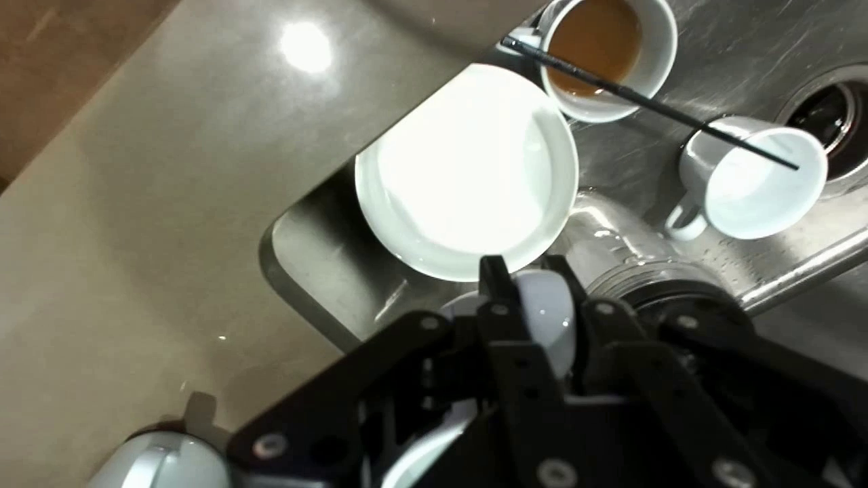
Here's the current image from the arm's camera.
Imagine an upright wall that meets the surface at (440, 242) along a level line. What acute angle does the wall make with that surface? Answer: 68 deg.
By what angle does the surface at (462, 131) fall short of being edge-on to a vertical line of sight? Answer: 86 deg.
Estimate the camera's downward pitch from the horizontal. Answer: 61 deg.
